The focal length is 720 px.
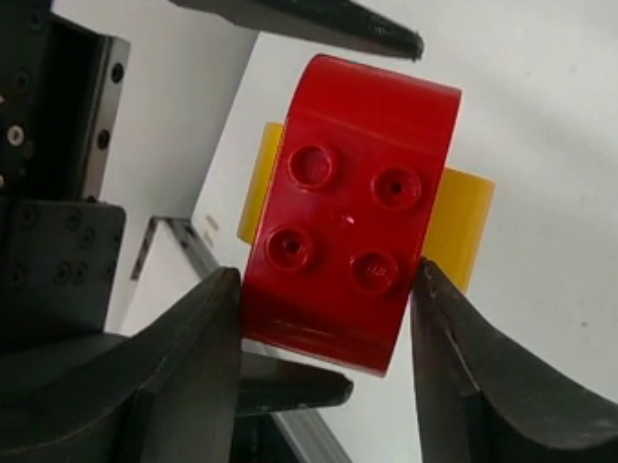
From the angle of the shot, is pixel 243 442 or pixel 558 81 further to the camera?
pixel 243 442

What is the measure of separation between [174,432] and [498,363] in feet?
0.135

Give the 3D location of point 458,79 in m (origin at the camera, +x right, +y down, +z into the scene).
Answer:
(0.106, -0.108, 0.501)

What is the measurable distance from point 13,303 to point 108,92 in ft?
0.216

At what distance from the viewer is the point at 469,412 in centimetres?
7.5

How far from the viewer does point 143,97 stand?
802mm

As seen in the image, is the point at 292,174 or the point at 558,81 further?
the point at 558,81

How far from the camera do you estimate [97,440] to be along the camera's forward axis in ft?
0.227

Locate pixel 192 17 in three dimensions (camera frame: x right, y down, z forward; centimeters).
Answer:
(-12.6, -23.3, 77.7)

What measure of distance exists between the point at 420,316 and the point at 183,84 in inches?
29.00

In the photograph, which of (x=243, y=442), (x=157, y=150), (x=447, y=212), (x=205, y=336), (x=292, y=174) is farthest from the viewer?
(x=157, y=150)

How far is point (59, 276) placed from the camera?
0.199 m

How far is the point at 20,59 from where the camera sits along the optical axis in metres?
0.166

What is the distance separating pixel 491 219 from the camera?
471mm

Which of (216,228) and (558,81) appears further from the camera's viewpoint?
(216,228)

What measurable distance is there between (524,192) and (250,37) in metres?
0.469

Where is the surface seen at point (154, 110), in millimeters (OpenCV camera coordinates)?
(-173, -137, 816)

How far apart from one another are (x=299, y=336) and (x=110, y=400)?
6.0 centimetres

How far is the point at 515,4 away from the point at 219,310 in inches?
16.11

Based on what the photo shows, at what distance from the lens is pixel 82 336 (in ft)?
0.691

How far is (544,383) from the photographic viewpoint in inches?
3.33

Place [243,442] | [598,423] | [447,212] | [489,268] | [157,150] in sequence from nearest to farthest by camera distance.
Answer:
[598,423], [447,212], [489,268], [243,442], [157,150]

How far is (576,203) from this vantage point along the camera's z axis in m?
0.418
